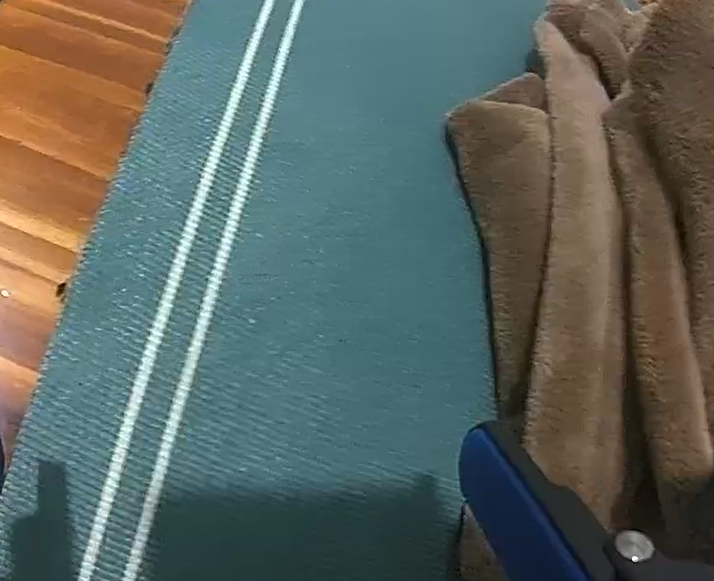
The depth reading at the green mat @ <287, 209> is 18 centimetres.
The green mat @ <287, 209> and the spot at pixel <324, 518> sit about 10 centimetres from each other.
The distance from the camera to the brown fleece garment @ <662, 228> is 18 centimetres.
